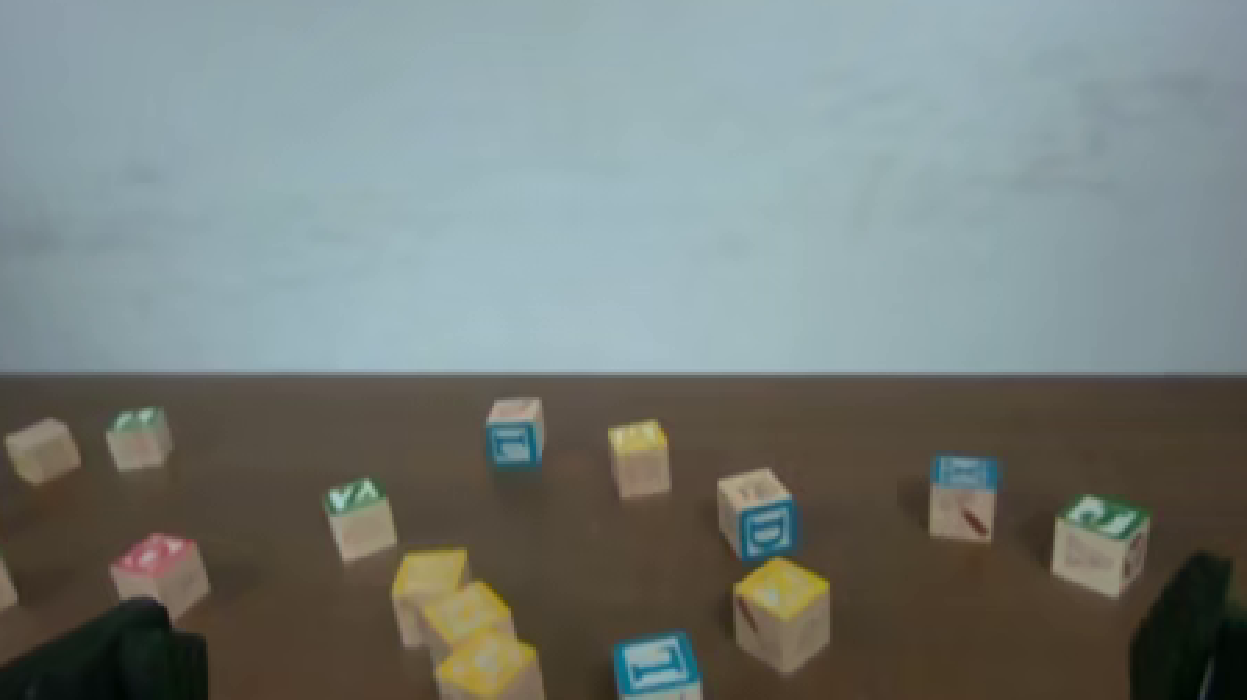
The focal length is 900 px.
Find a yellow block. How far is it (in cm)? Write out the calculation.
Position in the image: (492, 659)
Endpoints: (461, 688), (510, 639)
Span in the image = sqrt((510 - 461)^2 + (688 - 639)^2) = 69 px
Physical span ≈ 2.7 cm
Depth = focal length * physical span / span in the image = 900 * 2.7 / 69 = 35.2 cm
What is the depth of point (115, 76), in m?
0.675
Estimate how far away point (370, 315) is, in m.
0.710
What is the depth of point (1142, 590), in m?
0.405
